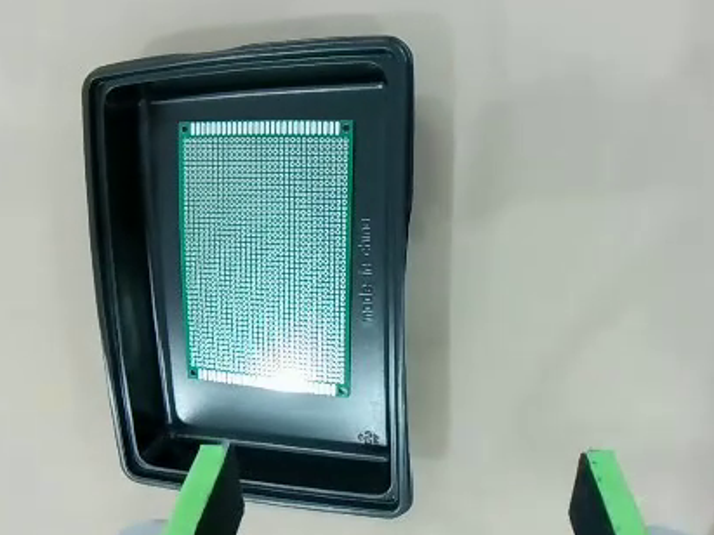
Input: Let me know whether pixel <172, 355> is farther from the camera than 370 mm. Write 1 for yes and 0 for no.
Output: 0
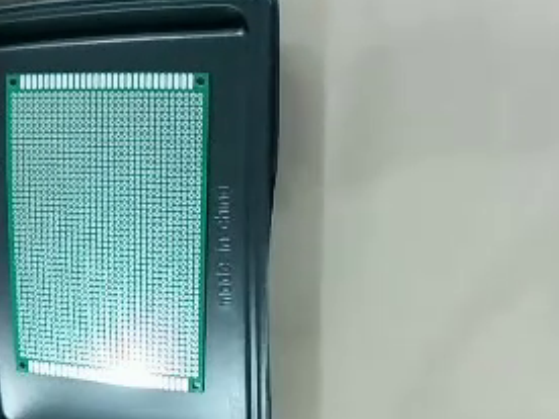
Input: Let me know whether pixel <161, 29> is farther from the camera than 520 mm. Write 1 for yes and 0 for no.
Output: 0
